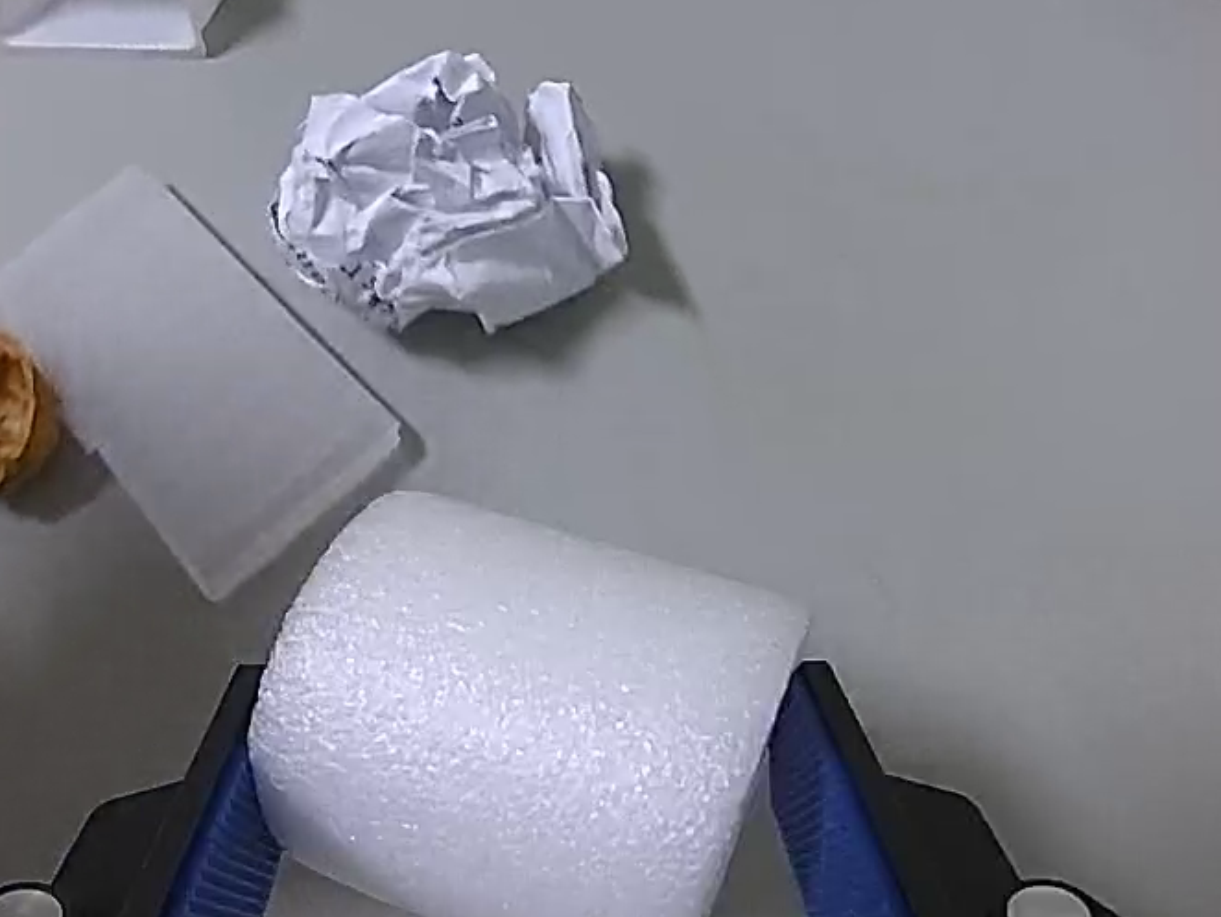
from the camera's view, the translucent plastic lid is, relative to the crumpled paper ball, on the left.
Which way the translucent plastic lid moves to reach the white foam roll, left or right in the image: right.
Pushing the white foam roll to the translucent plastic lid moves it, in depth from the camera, farther
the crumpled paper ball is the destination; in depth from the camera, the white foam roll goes farther
